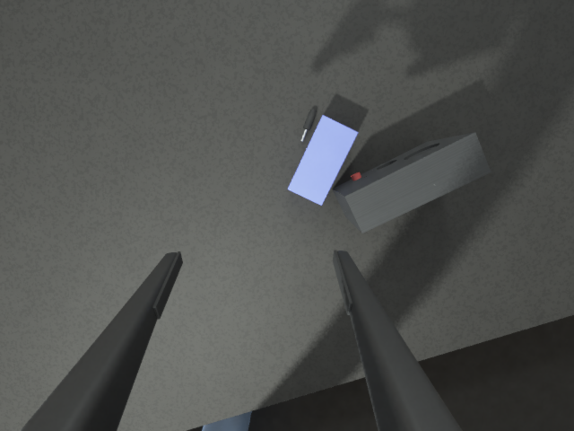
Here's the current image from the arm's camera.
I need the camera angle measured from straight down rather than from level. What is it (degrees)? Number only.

10

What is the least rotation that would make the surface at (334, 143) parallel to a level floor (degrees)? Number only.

0

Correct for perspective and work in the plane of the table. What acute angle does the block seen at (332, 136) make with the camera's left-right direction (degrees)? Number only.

65

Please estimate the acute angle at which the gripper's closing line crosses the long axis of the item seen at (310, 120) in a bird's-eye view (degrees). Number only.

69

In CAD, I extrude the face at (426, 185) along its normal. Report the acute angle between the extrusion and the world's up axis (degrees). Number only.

0

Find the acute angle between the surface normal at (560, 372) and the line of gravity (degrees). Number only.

90

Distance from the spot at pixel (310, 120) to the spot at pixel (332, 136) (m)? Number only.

0.05

